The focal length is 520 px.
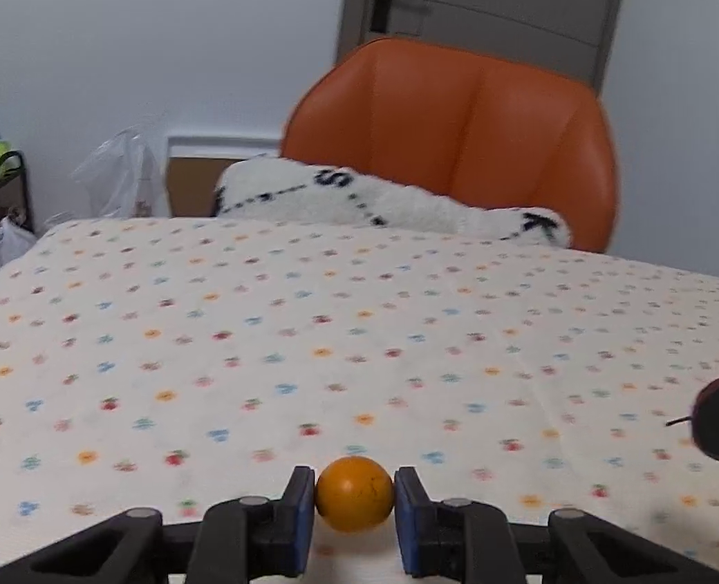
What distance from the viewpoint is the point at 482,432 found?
0.217 meters

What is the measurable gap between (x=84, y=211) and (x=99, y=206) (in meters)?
0.271

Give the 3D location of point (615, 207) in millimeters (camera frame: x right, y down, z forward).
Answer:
(322, -115, 591)

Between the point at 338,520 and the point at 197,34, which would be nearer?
the point at 338,520

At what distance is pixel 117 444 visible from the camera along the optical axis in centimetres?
18.0

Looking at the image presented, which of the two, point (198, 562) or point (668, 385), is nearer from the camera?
point (198, 562)

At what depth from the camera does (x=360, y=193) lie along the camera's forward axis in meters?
0.646

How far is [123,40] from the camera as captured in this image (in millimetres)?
1293

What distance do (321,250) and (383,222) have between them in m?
0.293

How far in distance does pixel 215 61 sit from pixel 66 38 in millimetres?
492

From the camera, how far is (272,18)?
1339mm

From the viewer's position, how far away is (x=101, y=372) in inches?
8.48

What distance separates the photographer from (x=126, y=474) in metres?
0.168

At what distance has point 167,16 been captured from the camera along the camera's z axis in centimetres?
128.5

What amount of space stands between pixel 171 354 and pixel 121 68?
1454 millimetres

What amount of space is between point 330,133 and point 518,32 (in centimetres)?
107.2

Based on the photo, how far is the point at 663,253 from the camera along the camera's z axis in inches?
47.84

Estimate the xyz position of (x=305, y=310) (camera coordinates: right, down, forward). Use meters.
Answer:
(-0.030, 0.010, 0.285)

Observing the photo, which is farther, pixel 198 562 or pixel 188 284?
pixel 188 284

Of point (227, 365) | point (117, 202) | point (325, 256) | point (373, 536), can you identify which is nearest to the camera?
point (373, 536)

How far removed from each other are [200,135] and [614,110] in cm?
129.3

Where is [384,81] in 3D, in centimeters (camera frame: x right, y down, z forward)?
(3.6, -30.9, 70.7)

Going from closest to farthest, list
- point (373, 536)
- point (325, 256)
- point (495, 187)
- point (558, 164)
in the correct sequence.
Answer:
point (373, 536)
point (325, 256)
point (558, 164)
point (495, 187)
